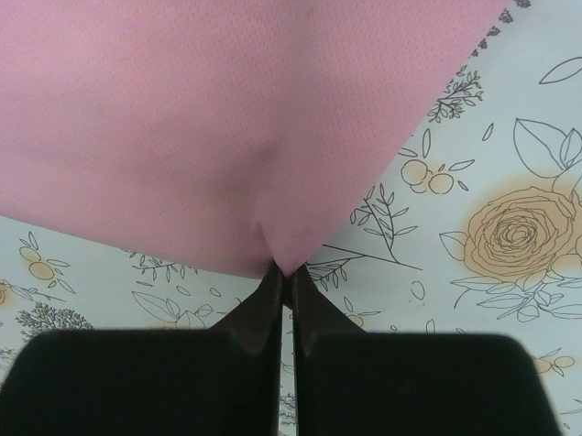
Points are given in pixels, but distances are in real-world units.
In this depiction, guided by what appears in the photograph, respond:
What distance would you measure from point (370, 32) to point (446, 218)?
7.1 centimetres

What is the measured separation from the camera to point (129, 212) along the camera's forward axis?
13.8 cm

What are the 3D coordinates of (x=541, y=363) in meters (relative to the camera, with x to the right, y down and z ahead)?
(0.116, 0.067, 0.164)

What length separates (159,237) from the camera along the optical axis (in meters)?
0.143

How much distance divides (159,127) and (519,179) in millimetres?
122

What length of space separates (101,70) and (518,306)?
17.9 centimetres

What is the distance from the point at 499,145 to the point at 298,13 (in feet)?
0.246

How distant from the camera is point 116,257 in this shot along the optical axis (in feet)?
0.529

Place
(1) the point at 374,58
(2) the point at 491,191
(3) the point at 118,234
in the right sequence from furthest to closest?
(3) the point at 118,234, (2) the point at 491,191, (1) the point at 374,58

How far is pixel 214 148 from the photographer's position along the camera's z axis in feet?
0.399

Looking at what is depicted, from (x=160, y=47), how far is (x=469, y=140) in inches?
3.95

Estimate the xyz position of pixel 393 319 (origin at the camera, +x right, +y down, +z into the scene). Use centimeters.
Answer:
(4.6, 4.5, 16.0)

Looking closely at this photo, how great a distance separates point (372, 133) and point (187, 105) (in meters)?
0.059

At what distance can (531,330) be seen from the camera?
155 millimetres

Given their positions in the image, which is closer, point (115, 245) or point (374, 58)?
point (374, 58)

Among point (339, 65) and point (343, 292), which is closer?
point (339, 65)

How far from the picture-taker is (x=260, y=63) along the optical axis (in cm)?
10.7

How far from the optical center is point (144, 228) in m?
0.141

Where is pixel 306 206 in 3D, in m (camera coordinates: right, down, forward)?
(0.005, -0.004, 0.123)

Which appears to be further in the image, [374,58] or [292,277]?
[292,277]

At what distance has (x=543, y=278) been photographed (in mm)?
140

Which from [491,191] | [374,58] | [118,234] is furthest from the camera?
[118,234]

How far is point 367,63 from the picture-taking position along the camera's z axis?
0.100m
